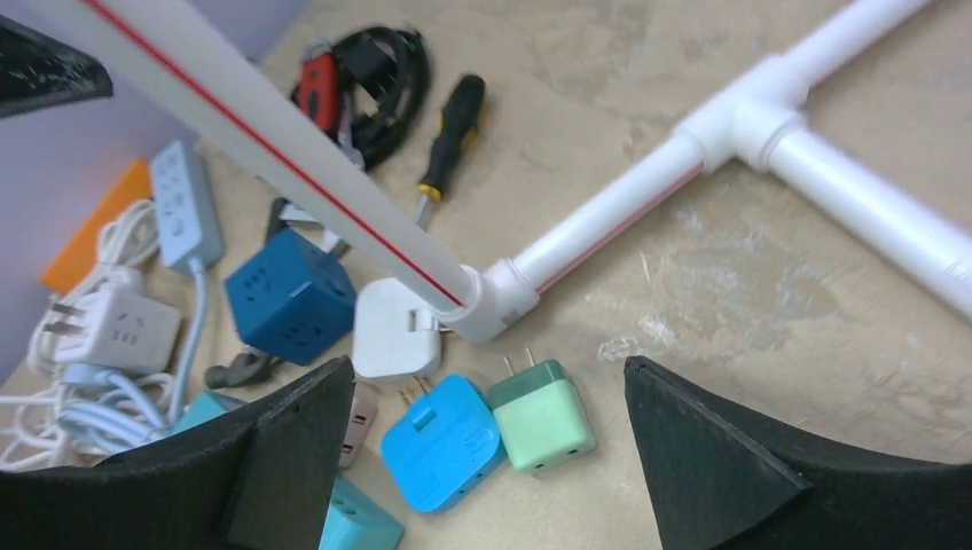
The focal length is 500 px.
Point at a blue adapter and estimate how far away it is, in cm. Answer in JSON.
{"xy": [440, 442], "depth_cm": 26.5}
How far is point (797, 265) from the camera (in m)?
0.248
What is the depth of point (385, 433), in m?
0.299
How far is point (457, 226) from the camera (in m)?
0.348
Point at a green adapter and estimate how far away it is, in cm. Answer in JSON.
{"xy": [545, 415], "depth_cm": 24.0}
